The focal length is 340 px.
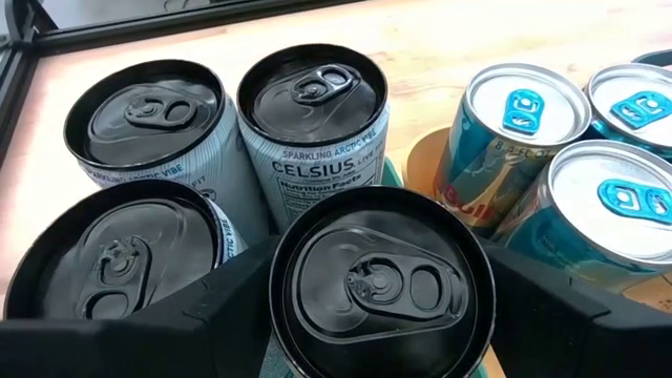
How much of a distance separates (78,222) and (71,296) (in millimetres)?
21

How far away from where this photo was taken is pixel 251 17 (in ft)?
1.41

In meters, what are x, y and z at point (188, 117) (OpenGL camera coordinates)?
(-0.051, 0.025, -0.114)

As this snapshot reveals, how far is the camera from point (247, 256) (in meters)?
0.09

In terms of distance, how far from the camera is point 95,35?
402 mm

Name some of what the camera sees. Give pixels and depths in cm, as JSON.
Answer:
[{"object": "black-topped soda can", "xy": [383, 284], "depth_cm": 8.0}]

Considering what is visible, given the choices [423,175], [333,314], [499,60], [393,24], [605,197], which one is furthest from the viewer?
[393,24]

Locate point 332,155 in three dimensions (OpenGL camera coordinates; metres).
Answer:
(-0.002, 0.012, -0.109)

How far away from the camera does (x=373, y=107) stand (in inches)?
4.62

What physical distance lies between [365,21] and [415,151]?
0.929 ft

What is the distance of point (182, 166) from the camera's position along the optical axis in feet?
0.36

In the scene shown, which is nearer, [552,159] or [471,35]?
[552,159]

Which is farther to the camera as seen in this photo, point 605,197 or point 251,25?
point 251,25

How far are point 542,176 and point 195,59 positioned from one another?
0.39m

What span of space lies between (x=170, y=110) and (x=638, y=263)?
16.3cm

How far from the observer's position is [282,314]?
3.14 inches

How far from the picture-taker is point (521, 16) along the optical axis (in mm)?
422

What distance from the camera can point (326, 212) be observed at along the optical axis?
0.302 ft
